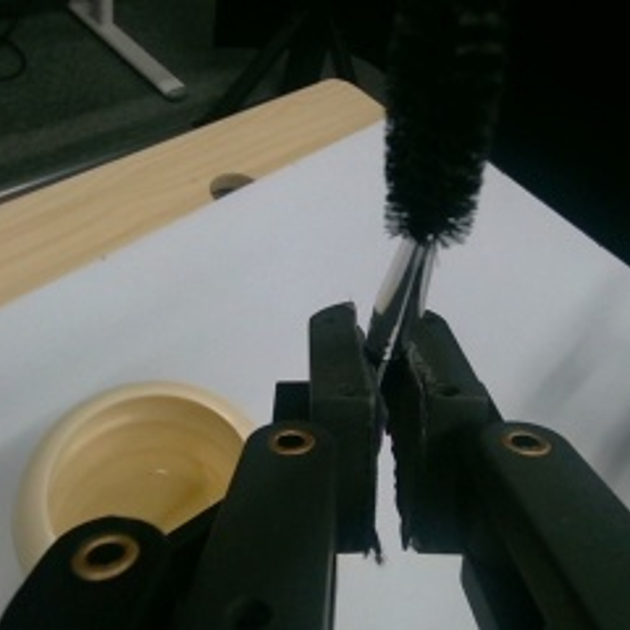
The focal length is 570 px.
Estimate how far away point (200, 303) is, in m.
0.395
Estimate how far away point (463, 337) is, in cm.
44.7
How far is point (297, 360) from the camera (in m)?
0.390
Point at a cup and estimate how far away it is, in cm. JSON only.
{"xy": [135, 458], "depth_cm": 25.9}
